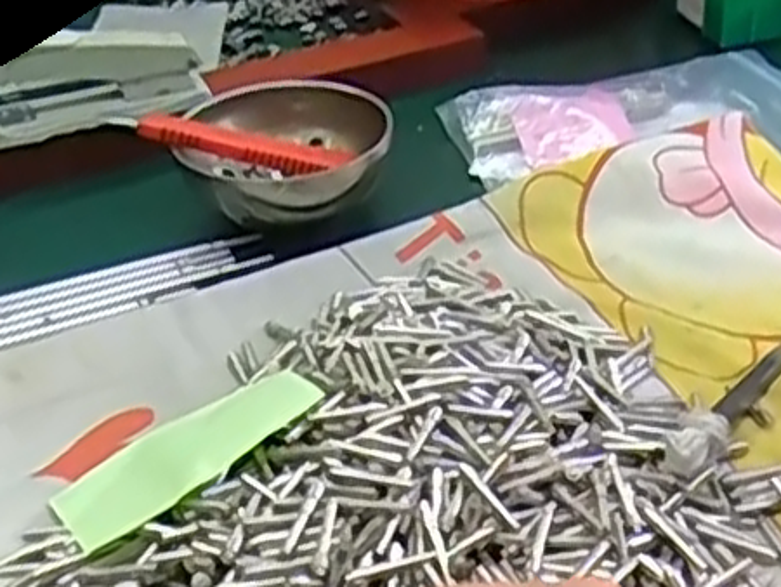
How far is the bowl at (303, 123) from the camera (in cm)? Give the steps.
Endpoints: (168, 150), (393, 127)
Physical size ≈ 11.8 cm
Size in the image = √((393 - 168)² + (150 - 127)²) = 226 px
Focal length ≈ 1100 px
Distance = focal length × physical size / size in the image = 1100 × 11.8 / 226 = 57.4 cm
